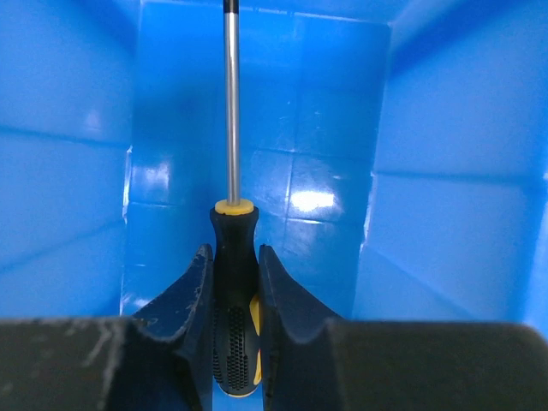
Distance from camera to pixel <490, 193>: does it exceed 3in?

Yep.

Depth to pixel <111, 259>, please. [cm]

Close to 17.2cm.

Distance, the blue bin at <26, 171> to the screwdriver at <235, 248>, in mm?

About 69mm, straight-line.

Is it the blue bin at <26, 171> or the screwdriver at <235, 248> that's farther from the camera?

The screwdriver, it's more distant.

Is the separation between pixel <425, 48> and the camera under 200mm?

Yep.

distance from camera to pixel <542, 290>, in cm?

That's 9.0cm.

